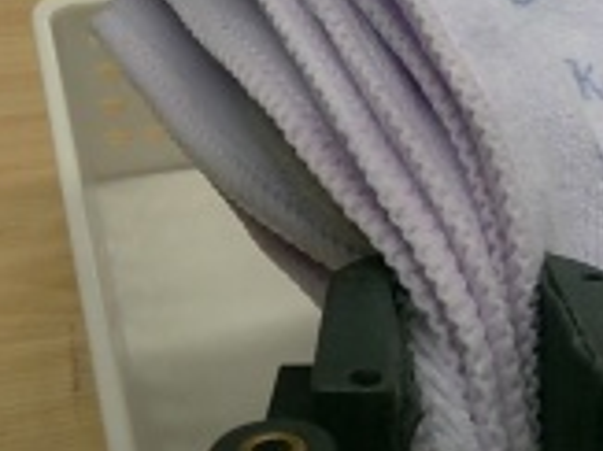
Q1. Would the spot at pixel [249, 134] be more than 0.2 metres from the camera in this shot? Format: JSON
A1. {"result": false}

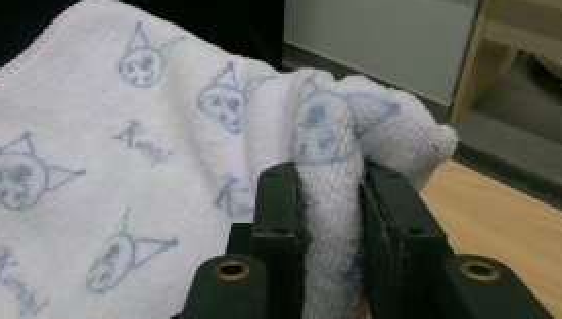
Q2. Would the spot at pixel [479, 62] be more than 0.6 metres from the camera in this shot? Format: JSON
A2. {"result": true}

